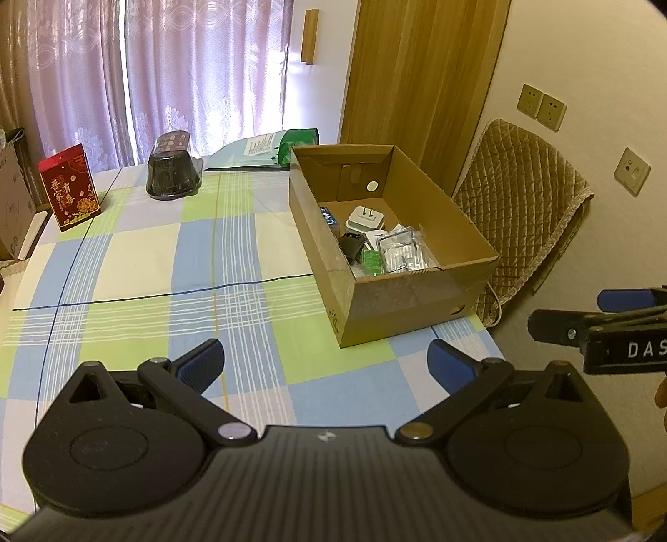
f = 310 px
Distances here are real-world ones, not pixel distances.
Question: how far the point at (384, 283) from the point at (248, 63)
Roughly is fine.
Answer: about 57 in

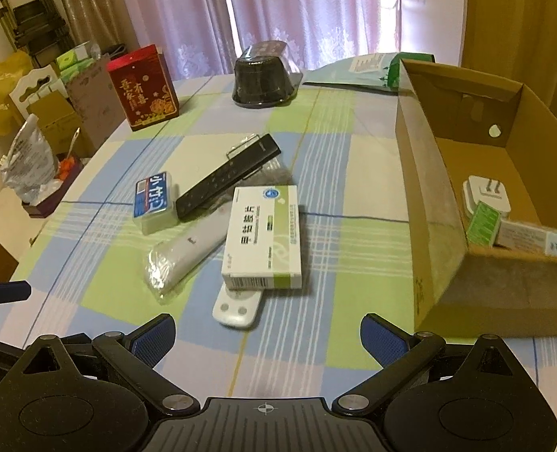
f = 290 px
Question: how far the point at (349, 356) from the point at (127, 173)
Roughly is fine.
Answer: about 17 in

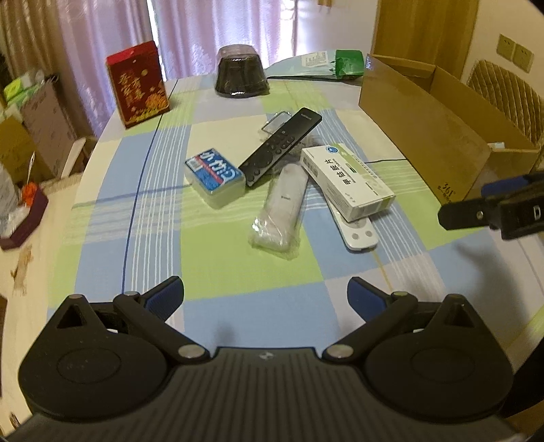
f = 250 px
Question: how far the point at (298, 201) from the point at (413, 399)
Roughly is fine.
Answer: about 11 in

